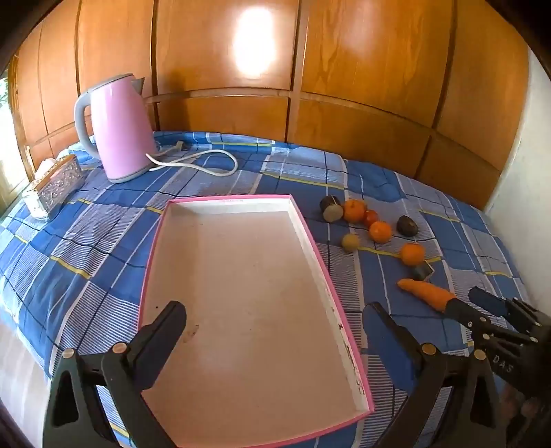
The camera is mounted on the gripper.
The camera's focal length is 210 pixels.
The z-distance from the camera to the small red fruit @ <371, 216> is 314 mm.
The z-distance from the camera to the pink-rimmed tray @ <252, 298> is 215 mm.
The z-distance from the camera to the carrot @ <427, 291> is 214 mm.
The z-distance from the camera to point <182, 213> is 289 mm.
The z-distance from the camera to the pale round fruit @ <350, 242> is 276 mm.
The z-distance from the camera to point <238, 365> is 164 mm.
